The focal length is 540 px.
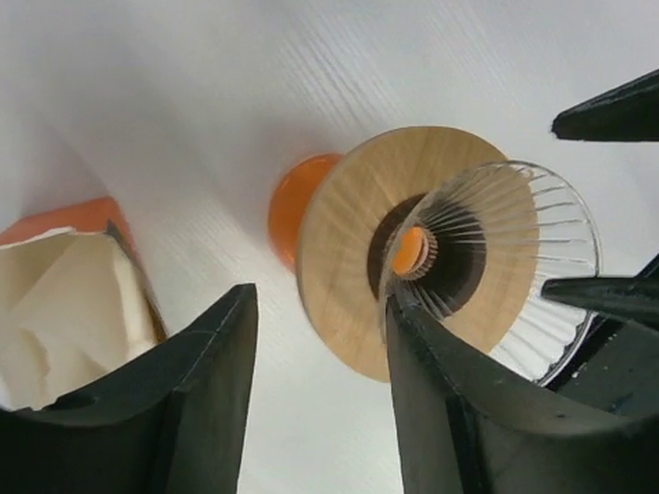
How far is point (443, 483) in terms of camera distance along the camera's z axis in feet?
0.24

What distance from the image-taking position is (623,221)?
1.537 feet

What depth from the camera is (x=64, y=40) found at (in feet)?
0.99

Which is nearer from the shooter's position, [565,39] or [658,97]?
[658,97]

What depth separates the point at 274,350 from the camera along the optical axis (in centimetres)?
38.4

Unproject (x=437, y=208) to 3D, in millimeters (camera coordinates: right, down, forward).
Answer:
(49, -17, 246)

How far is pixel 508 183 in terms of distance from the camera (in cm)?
24.9

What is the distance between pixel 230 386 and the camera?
0.11 m

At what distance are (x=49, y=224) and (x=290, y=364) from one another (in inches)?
7.70

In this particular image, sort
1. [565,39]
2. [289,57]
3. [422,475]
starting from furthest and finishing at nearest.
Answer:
1. [565,39]
2. [289,57]
3. [422,475]

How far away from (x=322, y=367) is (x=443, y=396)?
32.7 cm

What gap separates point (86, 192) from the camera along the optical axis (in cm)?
32.2

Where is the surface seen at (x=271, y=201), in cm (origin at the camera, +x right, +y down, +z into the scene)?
(-3.9, -3.0, 36.2)

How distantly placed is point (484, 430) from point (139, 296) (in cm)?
20.1

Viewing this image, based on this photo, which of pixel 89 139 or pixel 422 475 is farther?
pixel 89 139

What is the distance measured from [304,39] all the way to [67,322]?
0.742 feet

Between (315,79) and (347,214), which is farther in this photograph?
(315,79)

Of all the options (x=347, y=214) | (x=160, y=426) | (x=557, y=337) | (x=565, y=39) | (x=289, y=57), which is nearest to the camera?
(x=160, y=426)

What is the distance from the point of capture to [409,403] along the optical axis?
10.3cm

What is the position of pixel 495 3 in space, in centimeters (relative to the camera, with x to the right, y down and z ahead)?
(12.0, -17.6, 38.7)

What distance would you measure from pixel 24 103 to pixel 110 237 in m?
0.15

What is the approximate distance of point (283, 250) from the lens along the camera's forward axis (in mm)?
369
